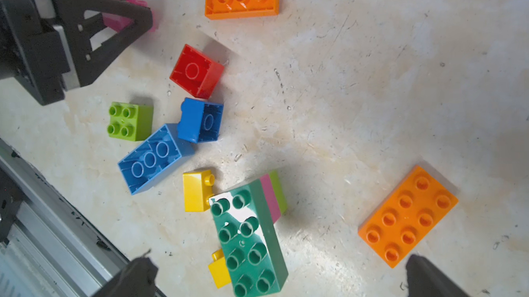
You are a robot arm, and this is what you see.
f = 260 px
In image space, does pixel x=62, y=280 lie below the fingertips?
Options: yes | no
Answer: yes
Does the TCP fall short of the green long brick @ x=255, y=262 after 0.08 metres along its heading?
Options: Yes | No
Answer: No
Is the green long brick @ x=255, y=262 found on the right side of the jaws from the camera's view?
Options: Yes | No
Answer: No
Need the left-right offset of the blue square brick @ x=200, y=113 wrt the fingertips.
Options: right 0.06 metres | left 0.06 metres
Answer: left 0.06 metres
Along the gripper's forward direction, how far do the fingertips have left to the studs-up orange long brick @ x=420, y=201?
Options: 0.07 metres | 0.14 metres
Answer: 0.07 metres
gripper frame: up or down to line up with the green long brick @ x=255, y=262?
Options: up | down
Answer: down
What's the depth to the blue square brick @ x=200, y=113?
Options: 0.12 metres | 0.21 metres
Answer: 0.21 metres
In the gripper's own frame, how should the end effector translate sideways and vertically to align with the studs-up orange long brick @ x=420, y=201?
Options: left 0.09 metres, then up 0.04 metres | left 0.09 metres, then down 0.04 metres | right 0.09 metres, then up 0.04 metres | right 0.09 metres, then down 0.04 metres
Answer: right 0.09 metres, then down 0.04 metres
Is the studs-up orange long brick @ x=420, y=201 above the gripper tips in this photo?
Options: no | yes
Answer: yes
